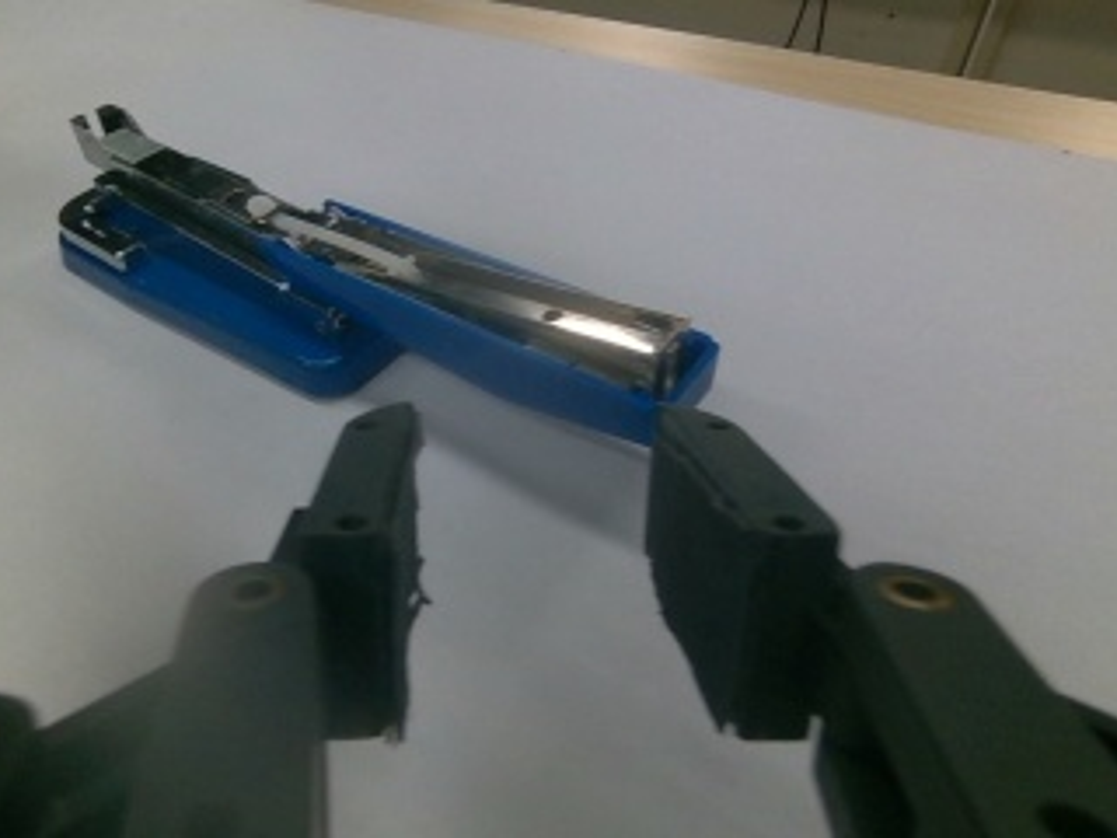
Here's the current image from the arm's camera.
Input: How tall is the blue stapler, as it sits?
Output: 39 mm
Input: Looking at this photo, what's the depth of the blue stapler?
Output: 189 mm
